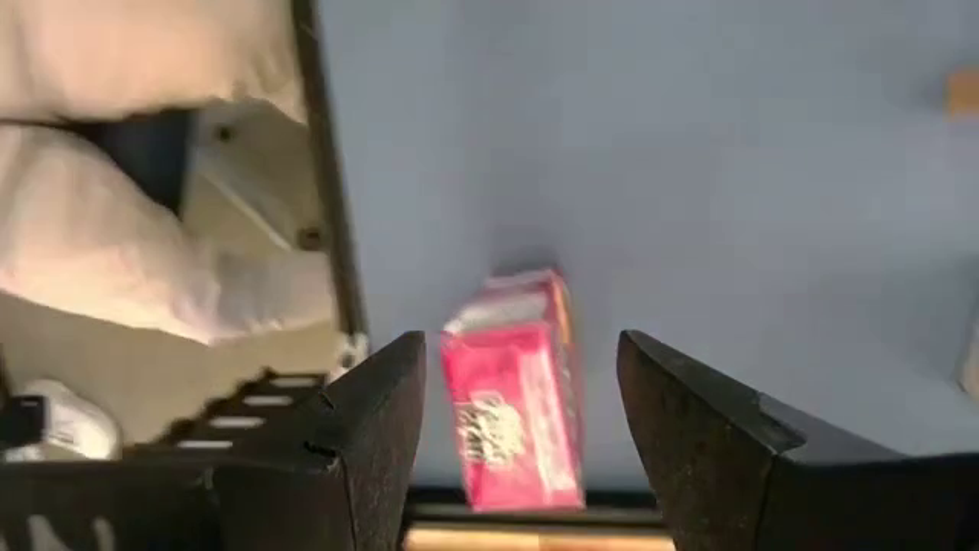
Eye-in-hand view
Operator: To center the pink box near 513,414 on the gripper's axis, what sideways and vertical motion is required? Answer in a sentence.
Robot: The in-plane displacement from the gripper axis to the pink box near 513,414 amounts to 0.001 m left and 0.052 m down.
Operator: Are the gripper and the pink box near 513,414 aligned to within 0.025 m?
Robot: No
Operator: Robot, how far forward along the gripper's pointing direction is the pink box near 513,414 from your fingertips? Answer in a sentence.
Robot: Counting only the direction the gripper points, the pink box near 513,414 is ahead of the jaw tips by 0.050 m.
